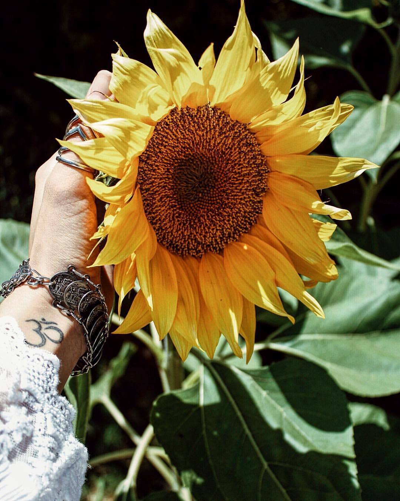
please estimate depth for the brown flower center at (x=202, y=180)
It's roughly 60.7 centimetres from the lens.
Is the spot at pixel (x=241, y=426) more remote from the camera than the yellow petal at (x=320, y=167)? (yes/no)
yes
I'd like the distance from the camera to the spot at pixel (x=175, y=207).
Around 60.8 centimetres.
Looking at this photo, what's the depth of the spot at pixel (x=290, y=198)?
I'd estimate 58.5 centimetres.
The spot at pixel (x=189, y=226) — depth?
Roughly 61.6 centimetres.
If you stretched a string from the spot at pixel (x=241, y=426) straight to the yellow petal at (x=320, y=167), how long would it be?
25.2 centimetres
